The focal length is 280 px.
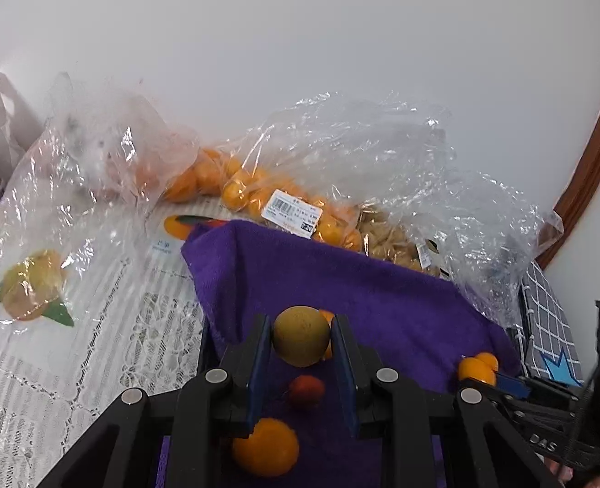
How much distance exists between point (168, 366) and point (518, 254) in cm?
41.1

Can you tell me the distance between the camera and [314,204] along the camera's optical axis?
31.0cm

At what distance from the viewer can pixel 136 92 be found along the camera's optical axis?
29.6 cm

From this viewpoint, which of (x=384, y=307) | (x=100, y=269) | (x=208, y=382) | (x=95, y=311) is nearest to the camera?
(x=208, y=382)

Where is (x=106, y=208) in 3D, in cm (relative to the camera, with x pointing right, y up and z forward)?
(-15.0, 2.8, 18.1)

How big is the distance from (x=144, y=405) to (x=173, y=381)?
3.76 inches

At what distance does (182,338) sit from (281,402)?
77mm

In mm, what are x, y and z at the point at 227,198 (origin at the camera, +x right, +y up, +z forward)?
(-80, 49, 298)

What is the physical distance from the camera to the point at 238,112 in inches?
13.07

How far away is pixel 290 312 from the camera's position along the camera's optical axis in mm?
120

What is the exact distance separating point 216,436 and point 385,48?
0.418 meters

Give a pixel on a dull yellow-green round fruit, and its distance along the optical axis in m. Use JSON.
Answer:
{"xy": [301, 336], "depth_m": 0.113}

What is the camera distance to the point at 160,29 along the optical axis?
251mm

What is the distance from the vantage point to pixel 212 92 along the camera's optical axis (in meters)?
0.316

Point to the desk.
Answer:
[30,382]

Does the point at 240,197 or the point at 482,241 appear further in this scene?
the point at 482,241

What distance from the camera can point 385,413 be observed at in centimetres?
6.7

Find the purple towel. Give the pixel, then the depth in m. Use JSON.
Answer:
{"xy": [378, 299], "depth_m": 0.273}

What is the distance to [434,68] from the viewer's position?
31.6cm

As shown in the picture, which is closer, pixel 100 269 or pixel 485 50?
pixel 100 269
